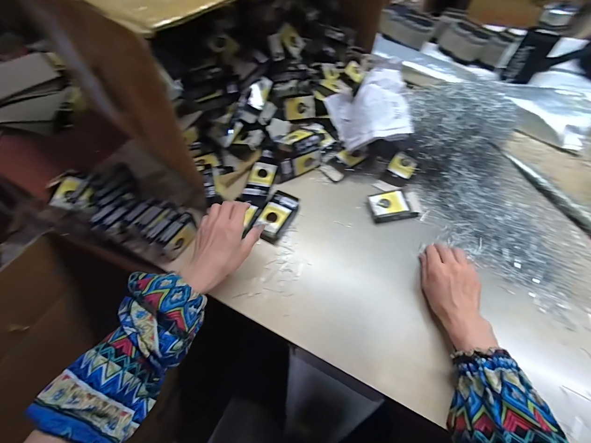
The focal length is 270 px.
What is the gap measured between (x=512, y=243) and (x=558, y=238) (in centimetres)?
10.3

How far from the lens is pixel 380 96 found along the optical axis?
22.09 inches

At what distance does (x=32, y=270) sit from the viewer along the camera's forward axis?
56.7cm

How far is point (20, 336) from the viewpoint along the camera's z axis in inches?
24.01

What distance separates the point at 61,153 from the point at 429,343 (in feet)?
3.48

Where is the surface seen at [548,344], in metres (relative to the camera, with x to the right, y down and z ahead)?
(0.376, 0.182, 0.403)

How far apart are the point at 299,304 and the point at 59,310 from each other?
615 millimetres

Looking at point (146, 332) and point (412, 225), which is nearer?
point (146, 332)

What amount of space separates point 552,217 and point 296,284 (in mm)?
510

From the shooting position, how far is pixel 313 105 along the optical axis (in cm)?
60.3

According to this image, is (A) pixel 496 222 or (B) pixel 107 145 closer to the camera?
(A) pixel 496 222

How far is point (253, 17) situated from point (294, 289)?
570mm

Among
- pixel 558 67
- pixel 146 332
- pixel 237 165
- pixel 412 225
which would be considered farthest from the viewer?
pixel 558 67

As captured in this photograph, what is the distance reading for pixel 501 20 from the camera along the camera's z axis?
187.7 cm

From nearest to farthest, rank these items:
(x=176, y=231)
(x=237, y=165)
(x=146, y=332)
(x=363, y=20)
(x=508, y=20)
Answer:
(x=146, y=332) < (x=176, y=231) < (x=237, y=165) < (x=363, y=20) < (x=508, y=20)

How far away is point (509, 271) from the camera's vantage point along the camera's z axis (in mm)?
462

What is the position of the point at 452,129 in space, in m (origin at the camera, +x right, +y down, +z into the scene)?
(0.280, -0.163, 0.482)

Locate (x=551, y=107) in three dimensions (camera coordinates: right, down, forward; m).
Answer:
(0.584, -0.260, 0.619)

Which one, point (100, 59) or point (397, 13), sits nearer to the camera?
point (100, 59)

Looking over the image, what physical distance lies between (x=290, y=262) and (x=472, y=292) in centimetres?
28.4

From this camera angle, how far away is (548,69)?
77.6cm

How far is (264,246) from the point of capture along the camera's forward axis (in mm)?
495

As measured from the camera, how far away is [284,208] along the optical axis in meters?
0.53
